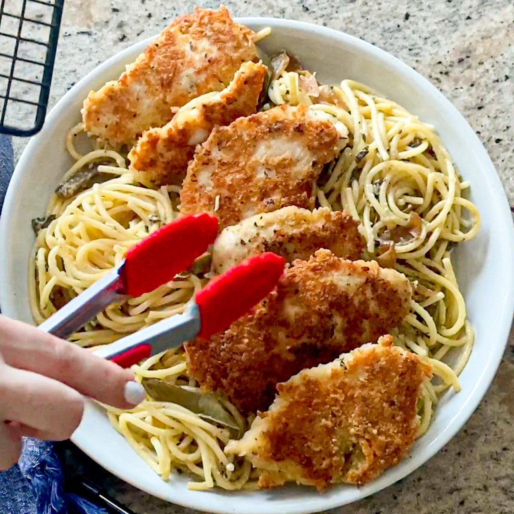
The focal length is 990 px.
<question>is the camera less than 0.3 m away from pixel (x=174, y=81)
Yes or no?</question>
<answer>no</answer>
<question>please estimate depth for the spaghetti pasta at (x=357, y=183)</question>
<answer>0.638 m</answer>
